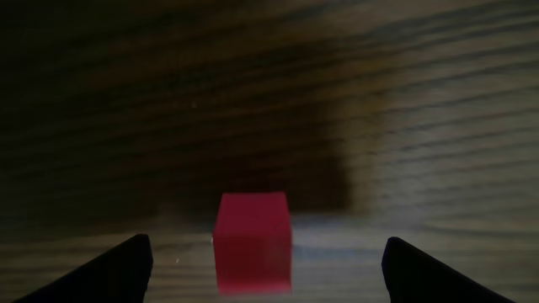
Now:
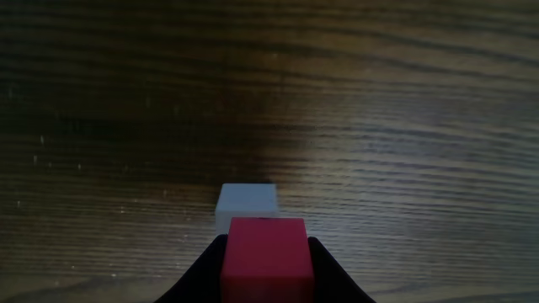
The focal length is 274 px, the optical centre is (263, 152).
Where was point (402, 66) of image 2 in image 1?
out of view
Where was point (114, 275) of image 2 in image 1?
out of view
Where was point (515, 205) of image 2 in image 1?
out of view
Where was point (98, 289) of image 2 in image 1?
out of view
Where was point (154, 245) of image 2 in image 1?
out of view
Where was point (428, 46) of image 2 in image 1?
out of view
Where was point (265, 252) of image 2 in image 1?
on the gripper
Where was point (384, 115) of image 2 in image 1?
out of view
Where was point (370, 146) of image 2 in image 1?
out of view
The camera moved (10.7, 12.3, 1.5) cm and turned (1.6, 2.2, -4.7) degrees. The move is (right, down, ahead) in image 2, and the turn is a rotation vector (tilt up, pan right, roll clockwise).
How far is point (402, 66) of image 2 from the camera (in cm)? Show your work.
In image 1: out of view, so can't triangulate
Estimated depth ≈ 12.0 cm
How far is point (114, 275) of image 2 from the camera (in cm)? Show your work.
In image 1: out of view, so can't triangulate
Estimated depth ≈ 14.9 cm
